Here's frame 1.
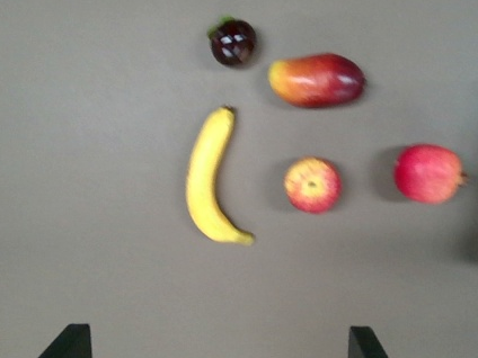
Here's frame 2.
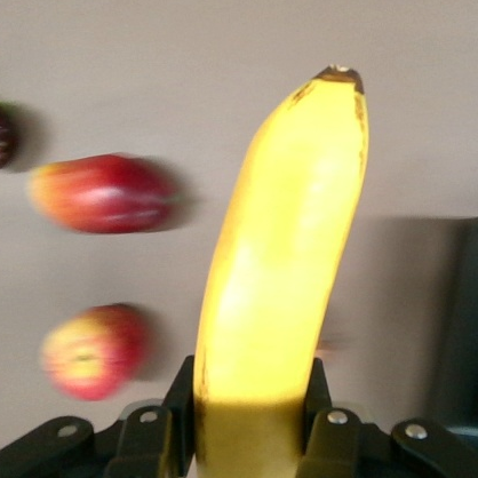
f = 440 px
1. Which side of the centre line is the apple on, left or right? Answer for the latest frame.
Left
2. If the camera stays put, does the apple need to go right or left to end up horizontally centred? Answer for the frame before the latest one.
Left
